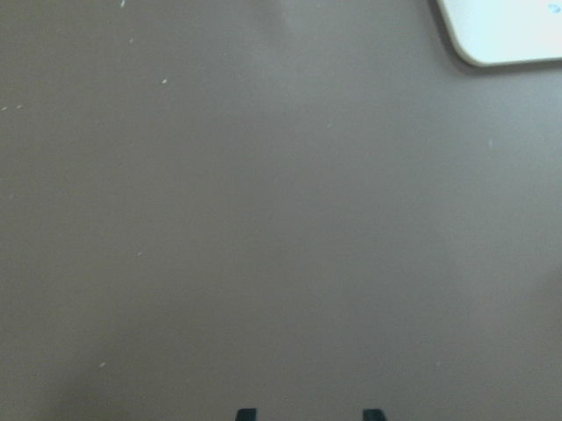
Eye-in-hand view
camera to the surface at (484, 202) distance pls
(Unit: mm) 434 mm, roughly.
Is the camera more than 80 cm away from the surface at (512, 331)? no
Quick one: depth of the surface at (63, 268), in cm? Its depth is about 29.3 cm.
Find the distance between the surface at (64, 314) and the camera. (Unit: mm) It's about 286 mm away.
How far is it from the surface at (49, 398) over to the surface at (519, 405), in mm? Estimated: 400 mm.
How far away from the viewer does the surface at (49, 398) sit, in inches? I'd estimate 10.7 in.
